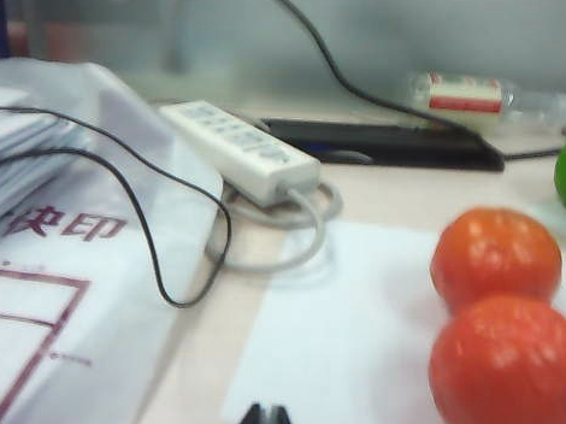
Q1. Looking at this photo, what's the depth of the point at (10,119), in inches? Digits only.
A1. 15.4

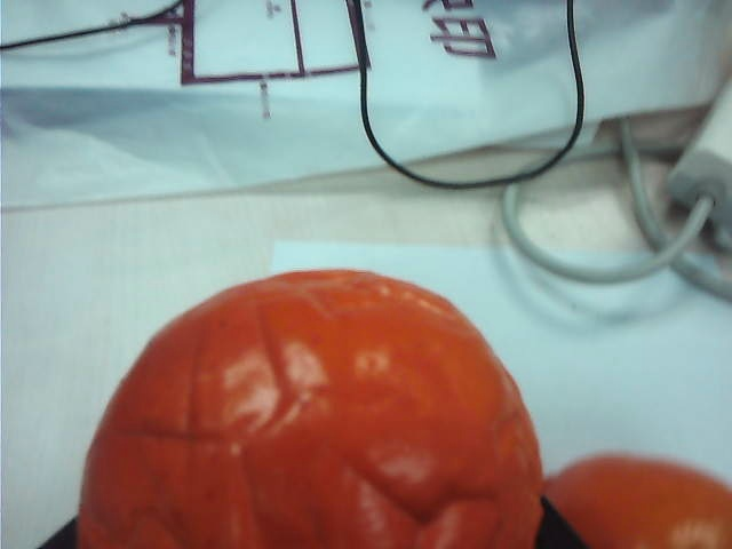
Q2. Looking at this photo, what's the depth of the point at (94,459), in inches? Digits only.
A2. 3.0

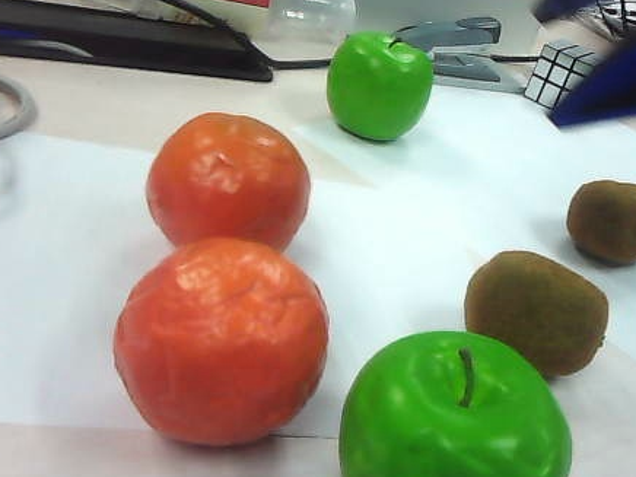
Q3. Looking at this photo, what's the depth of the point at (541,123), in inches? Digits only.
A3. 25.0

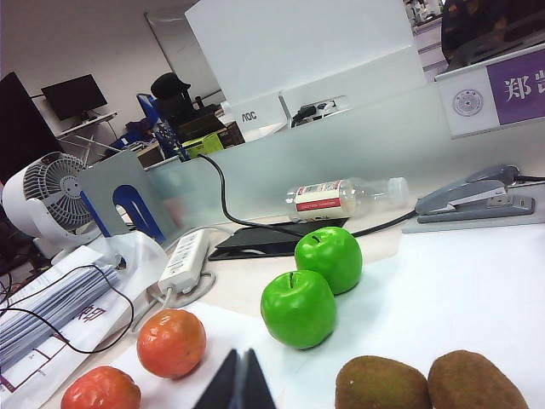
Q4. Looking at this photo, what's the depth of the point at (528,347), in inches? Digits only.
A4. 12.1

